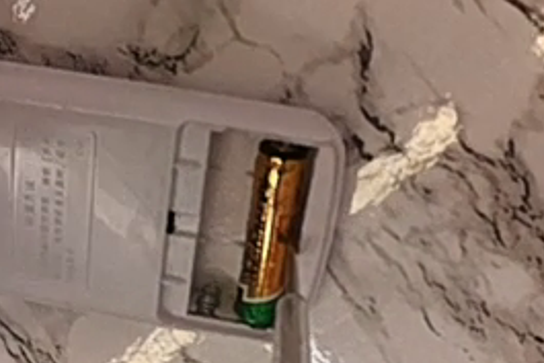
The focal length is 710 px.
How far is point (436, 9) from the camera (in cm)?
14.9
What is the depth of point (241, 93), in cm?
16.5
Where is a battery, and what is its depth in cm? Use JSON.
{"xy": [280, 189], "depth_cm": 14.3}
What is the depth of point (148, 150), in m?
0.140
